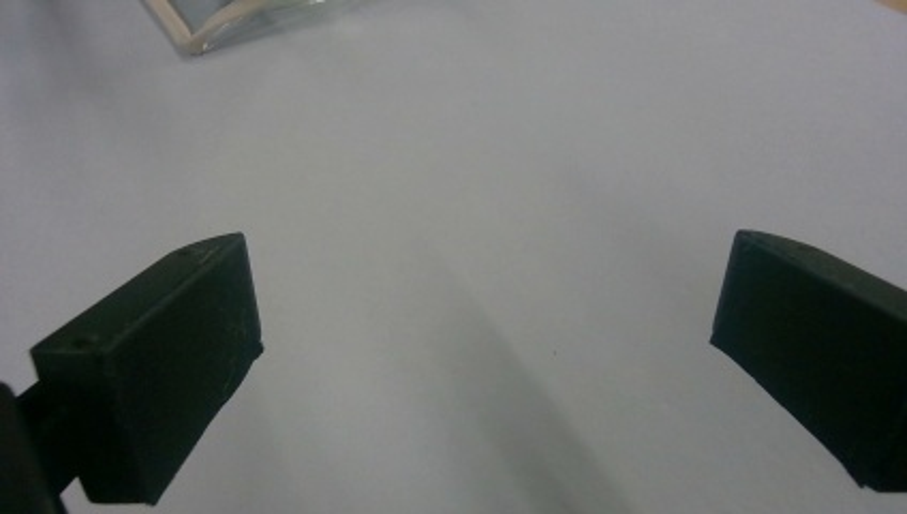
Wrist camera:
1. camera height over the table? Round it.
It's 16 cm up.
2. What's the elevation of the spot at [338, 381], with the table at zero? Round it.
Its height is 0 cm.
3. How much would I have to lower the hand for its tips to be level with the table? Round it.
The drop is 6 cm.
